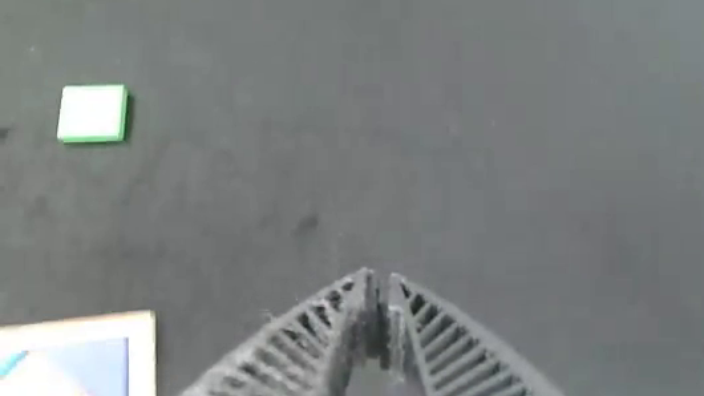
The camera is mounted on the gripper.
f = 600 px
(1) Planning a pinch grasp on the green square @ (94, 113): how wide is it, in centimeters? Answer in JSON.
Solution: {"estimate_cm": 4}
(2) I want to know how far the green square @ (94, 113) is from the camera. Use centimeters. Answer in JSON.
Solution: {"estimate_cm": 36}
